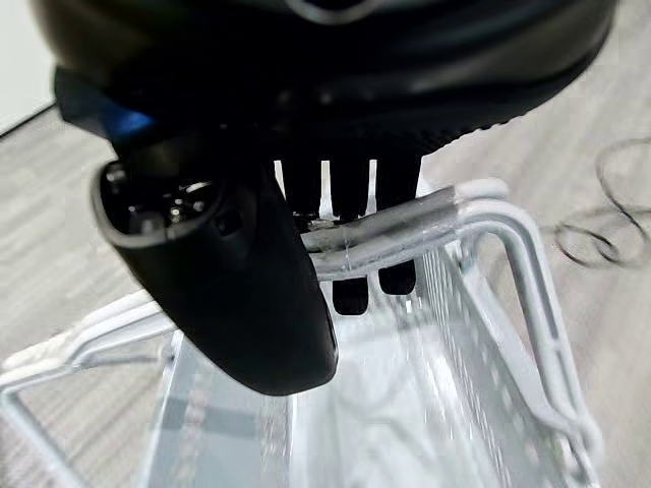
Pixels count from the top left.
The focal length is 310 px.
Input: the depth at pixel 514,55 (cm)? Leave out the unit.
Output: 4.8
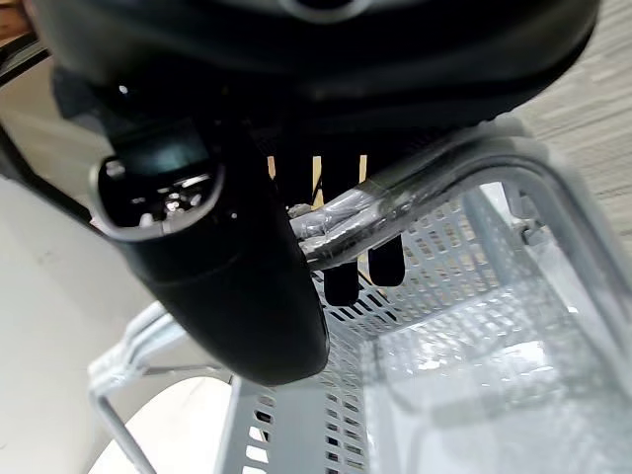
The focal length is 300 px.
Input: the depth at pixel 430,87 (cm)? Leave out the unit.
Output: 5.2
